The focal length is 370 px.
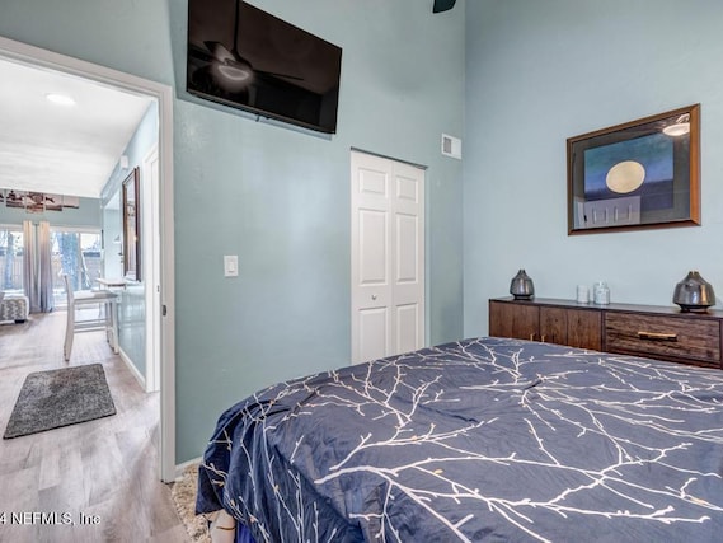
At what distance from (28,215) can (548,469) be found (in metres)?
10.3

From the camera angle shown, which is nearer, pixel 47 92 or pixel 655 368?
pixel 655 368

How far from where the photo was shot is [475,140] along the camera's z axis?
11.4ft

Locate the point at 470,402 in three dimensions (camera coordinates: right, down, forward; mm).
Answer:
(323, 386, 1075)

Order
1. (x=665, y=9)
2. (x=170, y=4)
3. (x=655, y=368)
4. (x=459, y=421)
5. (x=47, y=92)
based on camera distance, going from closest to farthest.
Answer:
(x=459, y=421)
(x=655, y=368)
(x=170, y=4)
(x=665, y=9)
(x=47, y=92)

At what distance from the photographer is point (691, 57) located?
2.24m

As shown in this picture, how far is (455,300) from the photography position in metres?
3.55

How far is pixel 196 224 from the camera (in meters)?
2.04

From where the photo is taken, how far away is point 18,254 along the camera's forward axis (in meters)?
7.81

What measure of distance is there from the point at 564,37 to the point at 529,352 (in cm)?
265

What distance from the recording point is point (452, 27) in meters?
3.48

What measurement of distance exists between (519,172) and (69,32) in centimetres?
308

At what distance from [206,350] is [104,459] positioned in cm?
94

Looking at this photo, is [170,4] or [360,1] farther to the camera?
[360,1]

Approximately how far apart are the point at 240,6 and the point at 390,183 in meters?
1.56

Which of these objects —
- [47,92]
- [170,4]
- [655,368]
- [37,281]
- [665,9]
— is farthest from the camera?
[37,281]

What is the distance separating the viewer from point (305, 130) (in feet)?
8.09

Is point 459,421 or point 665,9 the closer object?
point 459,421

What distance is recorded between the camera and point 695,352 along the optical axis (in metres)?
1.91

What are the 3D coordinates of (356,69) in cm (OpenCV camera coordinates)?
(-4, -151, 273)

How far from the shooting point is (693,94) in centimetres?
223

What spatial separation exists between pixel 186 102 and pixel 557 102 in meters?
2.70

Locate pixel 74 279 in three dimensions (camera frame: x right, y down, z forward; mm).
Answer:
(-6648, 177, 8549)
